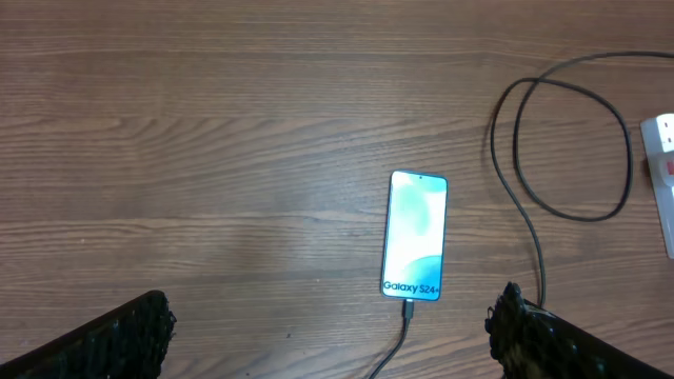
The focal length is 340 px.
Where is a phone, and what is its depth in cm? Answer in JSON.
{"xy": [419, 190], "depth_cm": 44.1}
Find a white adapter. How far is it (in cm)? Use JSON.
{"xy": [656, 126], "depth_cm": 48.6}
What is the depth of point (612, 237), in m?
0.476
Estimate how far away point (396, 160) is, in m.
0.451
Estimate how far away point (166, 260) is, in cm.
39.7
